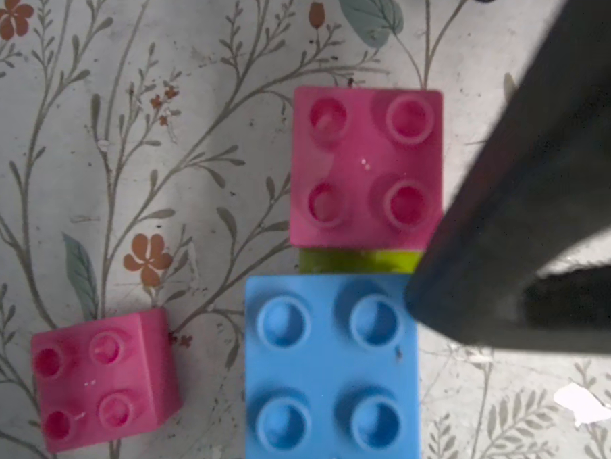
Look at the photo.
How far is the surface at <341, 197> from where the picture was taken?
Answer: 0.092m.
Which is the more faraway one, the surface at <30, 259> or the surface at <316, 430>?
Answer: The surface at <30, 259>.
Tell me the distance from the viewpoint to the surface at <69, 133>.
Answer: 0.162m.
What distance is the surface at <140, 426> from the camera at?
Answer: 0.134m.
Please tell me the depth of the surface at <219, 198> as seen from the camera.
Answer: 0.155m.
depth of the surface at <257, 195>
Answer: 0.154m.
